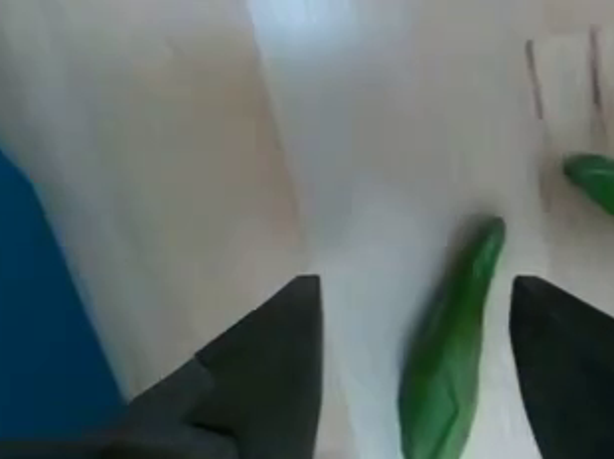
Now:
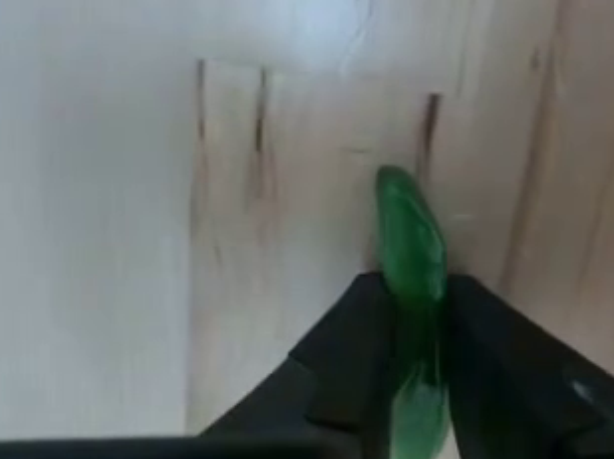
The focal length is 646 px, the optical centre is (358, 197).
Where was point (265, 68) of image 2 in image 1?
[593, 28]
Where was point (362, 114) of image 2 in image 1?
out of view
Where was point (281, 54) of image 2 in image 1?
[606, 10]
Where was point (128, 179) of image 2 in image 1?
[471, 175]
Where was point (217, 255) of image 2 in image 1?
[570, 221]
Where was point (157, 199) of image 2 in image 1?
[503, 185]
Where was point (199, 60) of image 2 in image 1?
[527, 41]
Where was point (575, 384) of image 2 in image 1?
on the gripper
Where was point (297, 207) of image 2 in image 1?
out of view
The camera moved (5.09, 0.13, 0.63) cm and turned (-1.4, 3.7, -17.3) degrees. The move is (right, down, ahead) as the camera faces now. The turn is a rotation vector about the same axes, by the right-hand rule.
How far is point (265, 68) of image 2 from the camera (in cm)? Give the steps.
In image 1: (593, 28)
Lens distortion: small
Without the rotation = (593, 28) rotated by (1.4, -3.7, 17.3) degrees = (589, 86)
Shift in x = 589 − 265 = 324 px
Pixels from centre = 589 − 358 = 231 px
Depth = (focal length × move right − pixels from centre × move ahead) ÷ shift = (646 × 5.09 − 231 × 0.63) ÷ 324 = (3288.14 − 145.53) ÷ 324 = 3142.61 ÷ 324 = 9.7 cm
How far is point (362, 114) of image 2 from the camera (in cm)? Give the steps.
In image 1: out of view, so can't triangulate
Estimated depth ≈ 9.7 cm
